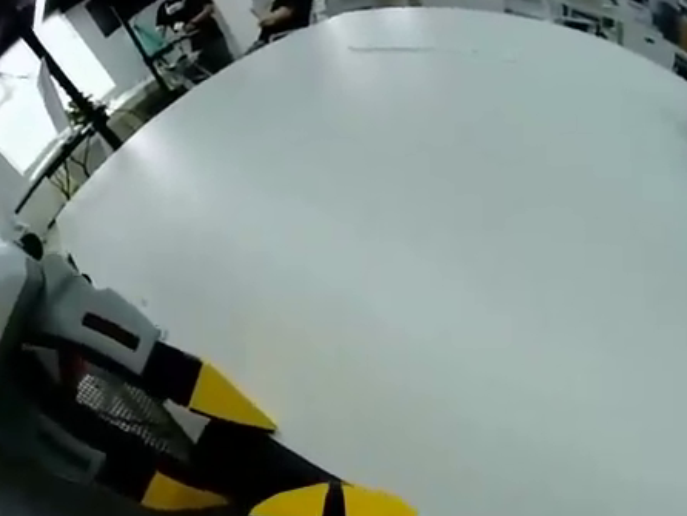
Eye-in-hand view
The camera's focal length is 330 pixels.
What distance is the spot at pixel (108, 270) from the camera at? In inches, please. 11.6
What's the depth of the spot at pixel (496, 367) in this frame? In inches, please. 5.5
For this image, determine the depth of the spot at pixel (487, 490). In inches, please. 4.1
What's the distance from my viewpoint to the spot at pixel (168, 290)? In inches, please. 9.4
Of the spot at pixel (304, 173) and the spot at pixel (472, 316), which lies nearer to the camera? spot at pixel (472, 316)
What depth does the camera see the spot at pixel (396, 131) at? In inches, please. 11.5
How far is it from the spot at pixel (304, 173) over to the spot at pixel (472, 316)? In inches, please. 7.5
